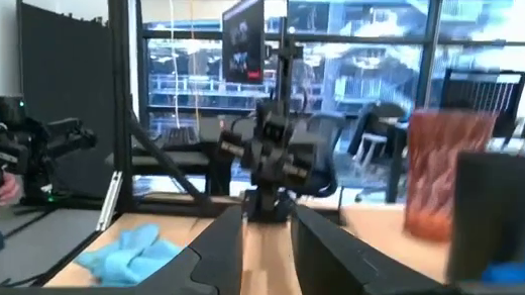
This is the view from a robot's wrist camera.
Question: How far should I advance the hand so its fingertips are level with the black cup? [inches] Answer in JSON.
Answer: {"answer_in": 5.7}

Question: Please say if the black cup is on the left or right of the tool. Answer in JSON.
Answer: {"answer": "right"}

